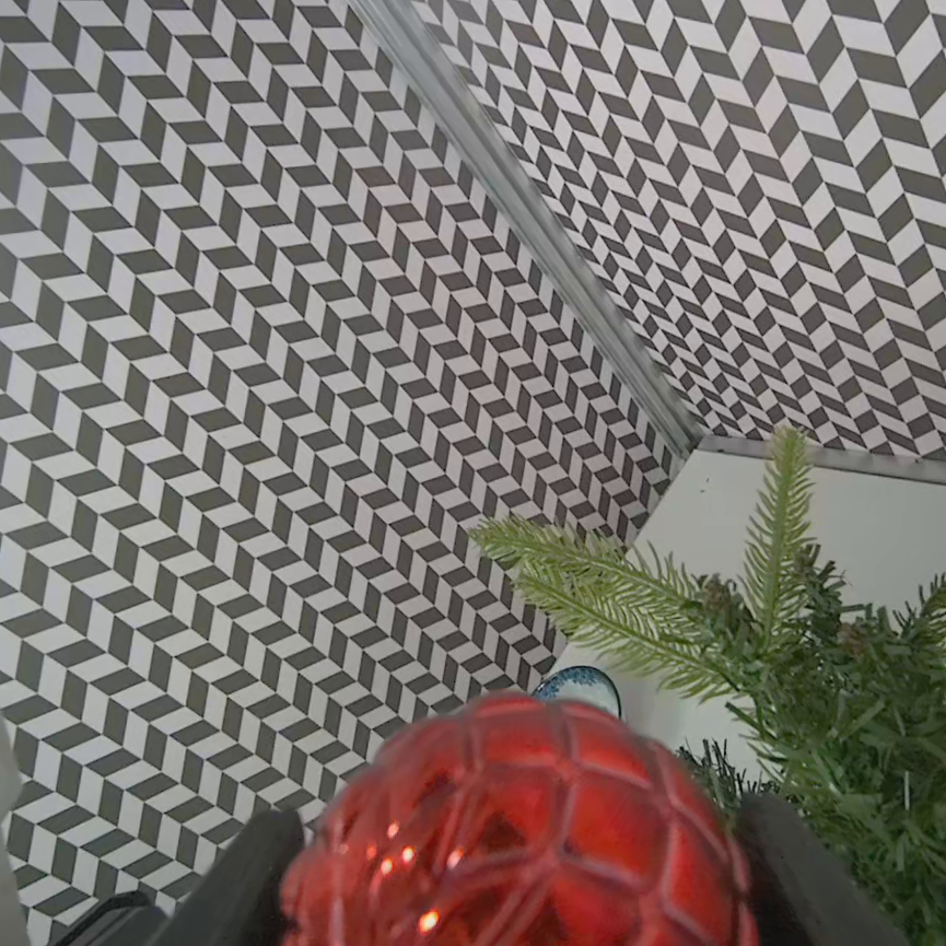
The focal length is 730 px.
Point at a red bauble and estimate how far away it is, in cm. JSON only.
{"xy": [518, 884], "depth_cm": 6.7}
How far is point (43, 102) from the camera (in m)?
0.559
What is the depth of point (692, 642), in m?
0.219
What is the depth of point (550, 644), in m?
0.866
